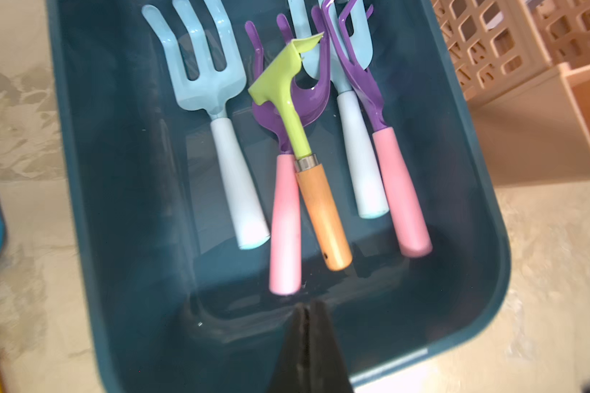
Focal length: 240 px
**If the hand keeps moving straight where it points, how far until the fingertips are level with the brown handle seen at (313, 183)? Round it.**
Roughly 9 cm.

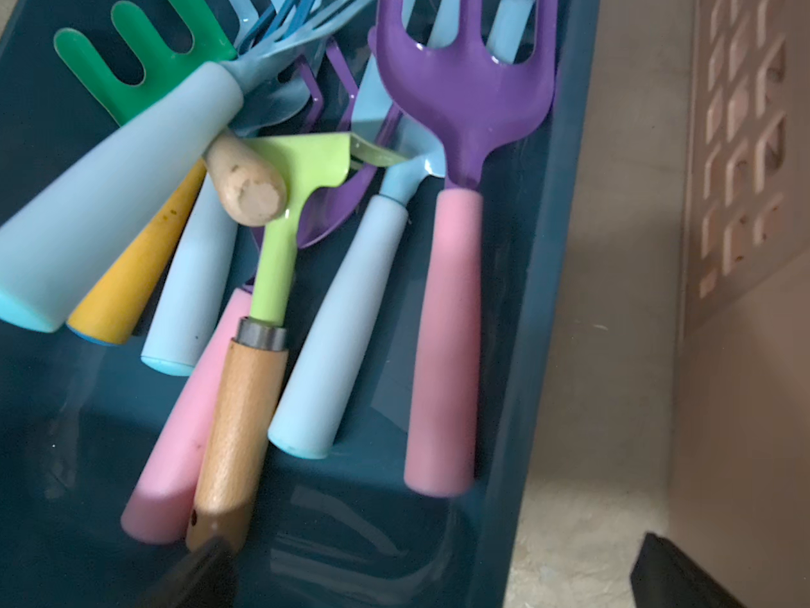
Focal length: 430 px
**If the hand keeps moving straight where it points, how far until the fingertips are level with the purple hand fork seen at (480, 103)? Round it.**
Roughly 13 cm.

